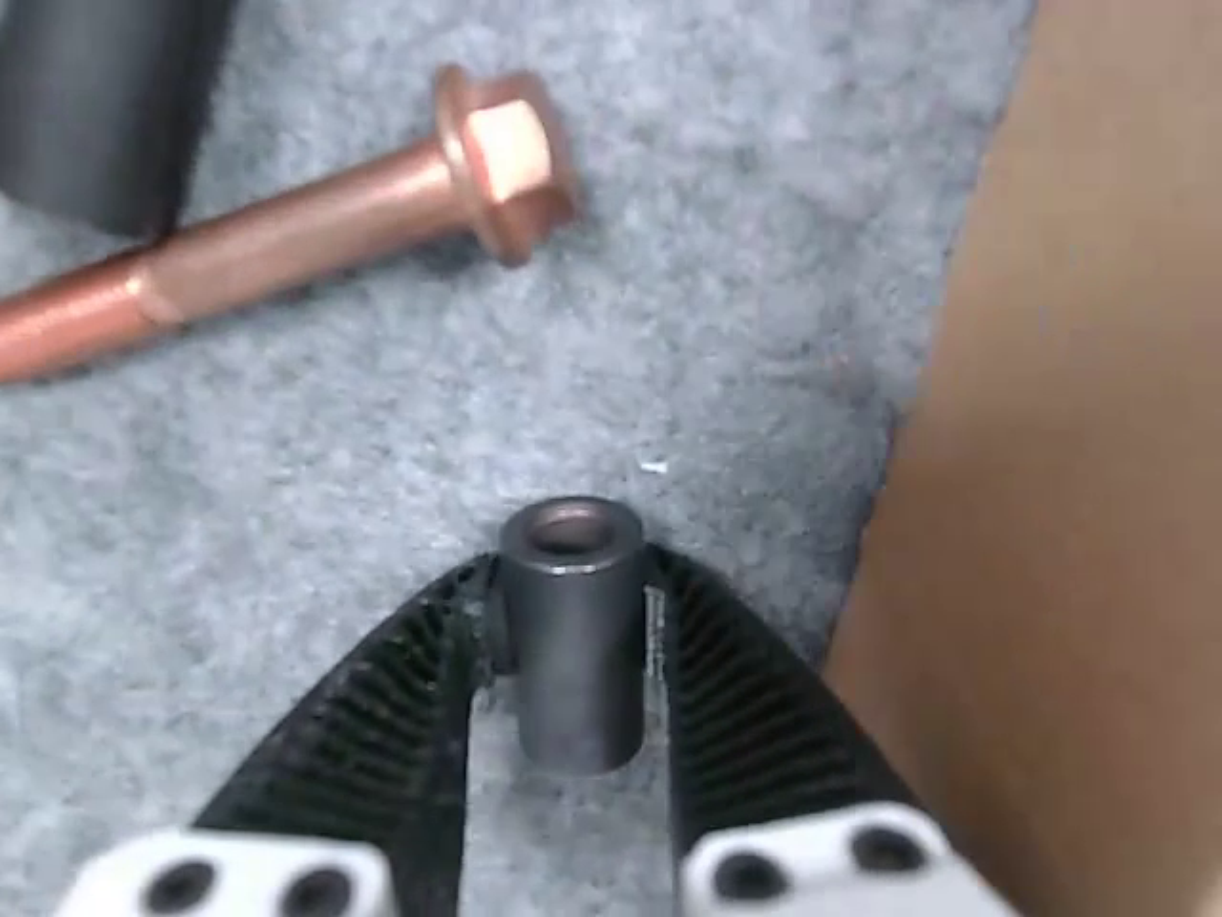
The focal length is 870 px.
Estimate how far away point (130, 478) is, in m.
0.11
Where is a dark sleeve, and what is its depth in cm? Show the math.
Pixel: (575, 660)
Edges: (572, 497), (572, 772)
Size in the image = 772 - 497 = 275 px
Actual size ≈ 3.7 cm
Distance = focal length * actual size / size in the image = 870 * 3.7 / 275 = 11.7 cm
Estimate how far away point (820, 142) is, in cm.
9.3
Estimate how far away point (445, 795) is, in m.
0.09
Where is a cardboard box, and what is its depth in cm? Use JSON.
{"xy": [1089, 480], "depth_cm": 7.1}
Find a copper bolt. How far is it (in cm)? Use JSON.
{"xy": [289, 230], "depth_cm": 9.2}
